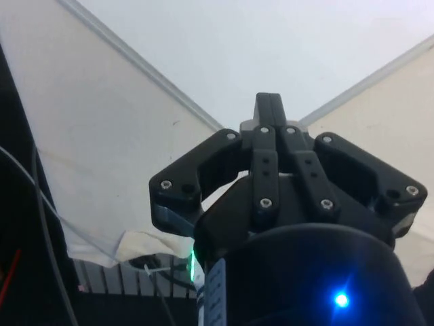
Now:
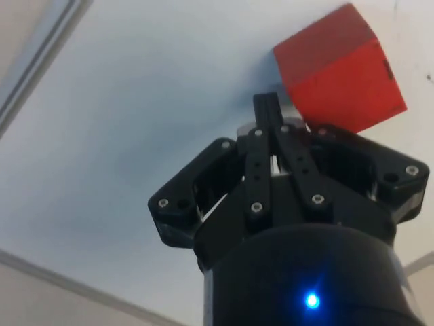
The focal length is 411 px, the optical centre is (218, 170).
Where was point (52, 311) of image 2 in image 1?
[93, 77]
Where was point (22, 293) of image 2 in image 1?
[73, 51]
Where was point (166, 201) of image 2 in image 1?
moved
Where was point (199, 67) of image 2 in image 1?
out of view
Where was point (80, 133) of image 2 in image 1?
out of view
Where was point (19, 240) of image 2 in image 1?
out of view
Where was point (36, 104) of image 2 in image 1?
out of view
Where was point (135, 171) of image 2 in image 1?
out of view
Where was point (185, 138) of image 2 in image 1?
out of view
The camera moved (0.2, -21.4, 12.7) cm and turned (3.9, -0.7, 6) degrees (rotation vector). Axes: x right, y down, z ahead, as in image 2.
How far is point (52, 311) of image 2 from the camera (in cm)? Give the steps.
Same point in image 1: (93, 77)
Lens distortion: small
With the camera's turn undone = (93, 77) rotated by (-3.9, 0.7, -6) degrees = (92, 119)
Shift in y = 119 - 311 = -192 px
Pixels from centre = 119 - 170 = -51 px
Depth = (focal length * move down - pixels from centre * move ahead) / shift = (411 * (-21.4) - (-51) * 12.7) / (-192) = (-8795.4 - (-647.7)) / (-192) = -8147.7 / (-192) = 42.4 cm
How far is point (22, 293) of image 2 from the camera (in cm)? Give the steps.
Same point in image 1: (73, 51)
Lens distortion: small
With the camera's turn undone = (73, 51) rotated by (-3.9, 0.7, -6) degrees = (71, 96)
Shift in y = 96 - 293 = -197 px
Pixels from centre = 96 - 170 = -74 px
Depth = (focal length * move down - pixels from centre * move ahead) / shift = (411 * (-21.4) - (-74) * 12.7) / (-197) = (-8795.4 - (-939.8)) / (-197) = -7855.6 / (-197) = 39.9 cm
